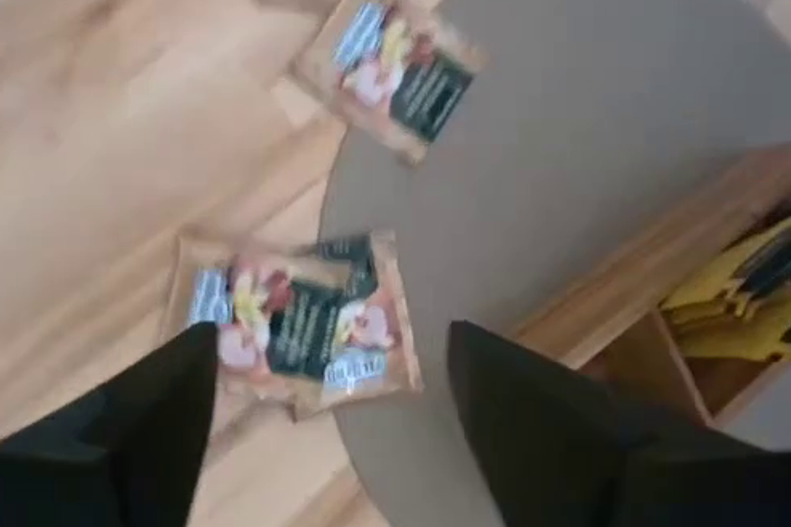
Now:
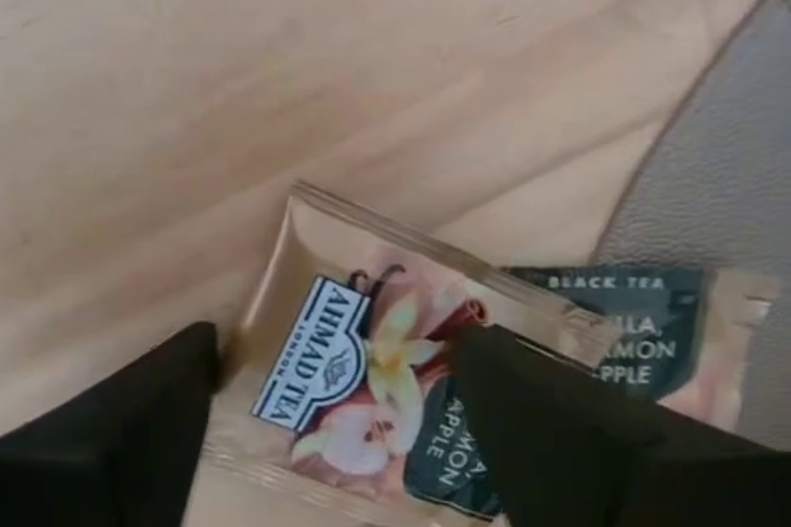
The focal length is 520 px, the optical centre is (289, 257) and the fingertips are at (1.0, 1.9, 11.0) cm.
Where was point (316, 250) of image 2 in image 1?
[199, 257]
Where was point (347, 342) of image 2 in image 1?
[220, 298]
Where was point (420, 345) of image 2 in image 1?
[259, 294]
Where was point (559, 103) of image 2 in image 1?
[281, 177]
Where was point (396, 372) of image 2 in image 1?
[250, 310]
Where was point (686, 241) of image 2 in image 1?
[352, 224]
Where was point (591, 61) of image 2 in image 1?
[288, 159]
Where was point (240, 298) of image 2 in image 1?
[167, 286]
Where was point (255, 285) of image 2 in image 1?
[172, 279]
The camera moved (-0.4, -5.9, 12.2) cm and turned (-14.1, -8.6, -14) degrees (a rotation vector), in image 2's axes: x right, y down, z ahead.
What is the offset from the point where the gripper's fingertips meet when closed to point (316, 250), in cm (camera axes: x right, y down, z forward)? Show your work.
Same point in image 1: (199, 257)
Lens distortion: small
Without the rotation = (199, 257) rotated by (14.1, 8.6, 14) degrees = (294, 115)
Parallax in y = 115 − 250 = -135 px
Pixels from centre = 115 − 257 = -142 px
Depth = (focal length × move down − pixels from centre × move ahead) / parallax = (520 × (-5.9) − (-142) × 12.2) / (-135) = (-3068 − (-1732.4)) / (-135) = -1335.6 / (-135) = 9.9 cm
Right of the camera = (x − centre x) × depth / focal length = (316 − 289) × 9.9 / 520 = 0.5 cm
Down from the camera = (y − centre y) × depth / focal length = (250 − 257) × 9.9 / 520 = -0.1 cm
From the fingertips = (right, down, depth) − fingertips = (0.5, -0.1, 9.9) − (1.0, 1.9, 11.0) = (-0.5, -2.0, -1.1) cm
Is that point where the fingertips would close? no
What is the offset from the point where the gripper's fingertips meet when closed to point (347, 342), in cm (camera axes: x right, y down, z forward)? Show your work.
Same point in image 1: (220, 298)
Lens distortion: small
Without the rotation = (220, 298) rotated by (14.1, 8.6, 14) degrees = (306, 162)
Parallax in y = 162 − 342 = -180 px
Pixels from centre = 162 − 257 = -95 px
Depth = (focal length × move down − pixels from centre × move ahead) / parallax = (520 × (-5.9) − (-95) × 12.2) / (-180) = (-3068 − (-1159)) / (-180) = -1909 / (-180) = 10.6 cm
Right of the camera = (x − centre x) × depth / focal length = (347 − 289) × 10.6 / 520 = 1.2 cm
Down from the camera = (y − centre y) × depth / focal length = (342 − 257) × 10.6 / 520 = 1.7 cm
From the fingertips = (right, down, depth) − fingertips = (1.2, 1.7, 10.6) − (1.0, 1.9, 11.0) = (0.2, -0.2, -0.4) cm
Is that point where the fingertips would close? yes
